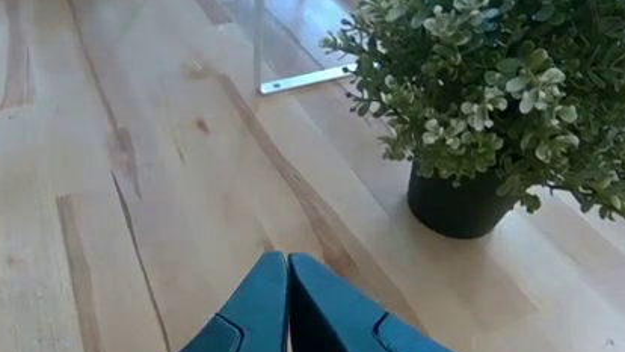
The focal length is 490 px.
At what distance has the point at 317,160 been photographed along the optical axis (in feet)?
1.31

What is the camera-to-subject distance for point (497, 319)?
12.24 inches

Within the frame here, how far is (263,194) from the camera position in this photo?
0.37 metres

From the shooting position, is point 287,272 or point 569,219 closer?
point 287,272

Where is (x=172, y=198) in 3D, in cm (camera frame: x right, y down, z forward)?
(-10.3, 1.7, 35.2)

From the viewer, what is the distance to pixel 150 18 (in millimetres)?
546

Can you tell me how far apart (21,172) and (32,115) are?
0.244 ft

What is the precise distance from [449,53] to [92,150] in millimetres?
282

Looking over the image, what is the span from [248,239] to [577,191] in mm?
192

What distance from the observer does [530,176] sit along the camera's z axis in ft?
0.78

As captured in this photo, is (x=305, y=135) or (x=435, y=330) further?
(x=305, y=135)

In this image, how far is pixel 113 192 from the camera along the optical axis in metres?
0.35

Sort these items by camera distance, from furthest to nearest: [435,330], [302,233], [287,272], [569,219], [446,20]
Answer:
[569,219]
[302,233]
[435,330]
[446,20]
[287,272]

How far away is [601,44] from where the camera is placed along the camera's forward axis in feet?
0.72

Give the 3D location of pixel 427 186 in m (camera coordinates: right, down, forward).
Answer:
(0.076, 0.007, 0.341)

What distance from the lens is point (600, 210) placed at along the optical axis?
0.818ft

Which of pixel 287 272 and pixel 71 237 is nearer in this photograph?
pixel 287 272

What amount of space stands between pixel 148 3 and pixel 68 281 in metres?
0.39

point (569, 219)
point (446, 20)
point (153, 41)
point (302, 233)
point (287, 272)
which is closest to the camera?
point (287, 272)

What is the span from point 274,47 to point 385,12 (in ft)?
0.93

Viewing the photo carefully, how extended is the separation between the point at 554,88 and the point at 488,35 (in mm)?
42

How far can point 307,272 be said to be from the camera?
9.3 centimetres

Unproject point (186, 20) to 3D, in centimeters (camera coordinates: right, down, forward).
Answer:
(-14.3, -17.6, 54.9)
